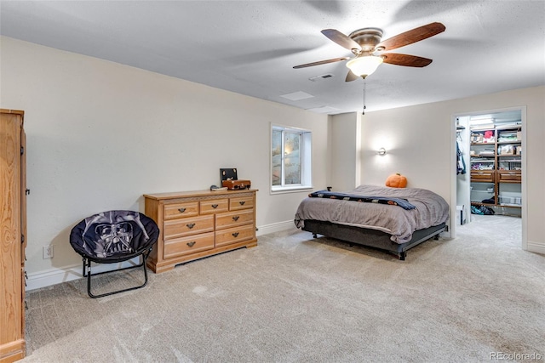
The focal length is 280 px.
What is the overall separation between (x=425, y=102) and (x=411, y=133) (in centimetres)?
58

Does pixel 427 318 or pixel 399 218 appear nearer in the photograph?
pixel 427 318

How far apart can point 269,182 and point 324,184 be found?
1.68 meters

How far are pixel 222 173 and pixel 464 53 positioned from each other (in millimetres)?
3207

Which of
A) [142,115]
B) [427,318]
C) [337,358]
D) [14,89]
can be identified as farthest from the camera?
[142,115]

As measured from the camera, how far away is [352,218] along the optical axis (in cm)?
383

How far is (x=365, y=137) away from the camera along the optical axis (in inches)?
226

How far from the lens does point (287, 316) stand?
7.16 ft

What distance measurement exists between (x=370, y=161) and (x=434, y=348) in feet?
14.0

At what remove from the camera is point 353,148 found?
573cm

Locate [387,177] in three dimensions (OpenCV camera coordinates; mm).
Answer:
(2257, -84, 5430)

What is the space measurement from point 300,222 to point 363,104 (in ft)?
7.86

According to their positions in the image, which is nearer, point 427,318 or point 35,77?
point 427,318

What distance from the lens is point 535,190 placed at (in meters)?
3.88

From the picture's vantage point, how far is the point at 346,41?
206 cm

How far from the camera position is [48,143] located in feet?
8.87

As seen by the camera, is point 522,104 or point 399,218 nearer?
point 399,218

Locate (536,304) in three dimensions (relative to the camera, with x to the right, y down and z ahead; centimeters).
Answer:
(225, 105, 234)

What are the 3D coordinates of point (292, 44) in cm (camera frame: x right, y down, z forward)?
(19, -127, 256)

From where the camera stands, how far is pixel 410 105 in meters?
5.03

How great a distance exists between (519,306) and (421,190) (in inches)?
98.9

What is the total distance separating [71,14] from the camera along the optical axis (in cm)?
209

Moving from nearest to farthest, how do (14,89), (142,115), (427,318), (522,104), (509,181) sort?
1. (427,318)
2. (14,89)
3. (142,115)
4. (522,104)
5. (509,181)
